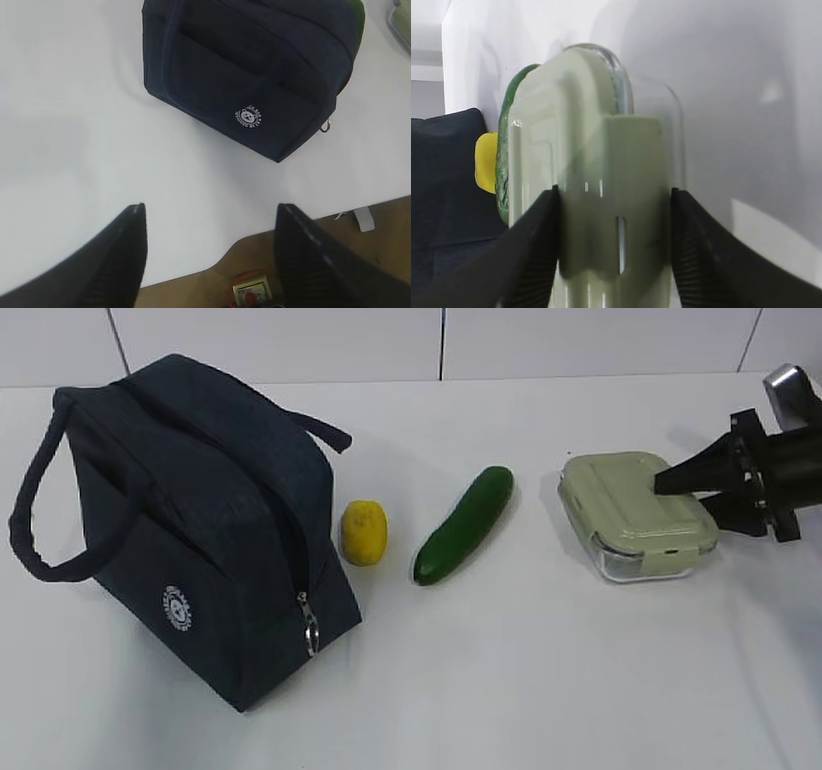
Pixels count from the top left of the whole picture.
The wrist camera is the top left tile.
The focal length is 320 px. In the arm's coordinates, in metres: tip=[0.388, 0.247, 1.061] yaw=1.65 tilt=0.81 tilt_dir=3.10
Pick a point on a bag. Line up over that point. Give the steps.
Bag: at (258, 63)
Where the gripper would land: (177, 273)
Offset right in the image: about 0.067 m
Offset up in the image: about 0.195 m
Image right, in the arm's axes = (cos(yaw), sin(yaw)) = (cos(1.65), sin(1.65)) = (-0.079, 0.997)
Image up, in the arm's axes = (-sin(yaw), cos(yaw)) = (-0.997, -0.079)
Move = offset right * image right + offset up * image up = 0.067 * (-0.079, 0.997) + 0.195 * (-0.997, -0.079) = (-0.200, 0.051) m
Target = tip + move = (0.388, 0.247) + (-0.200, 0.051) = (0.188, 0.298) m
Length of the move = sqrt((-0.200)^2 + 0.051^2) = 0.206 m
Lined up before the move (within 0.02 m)? 0.206 >= 0.02, so no
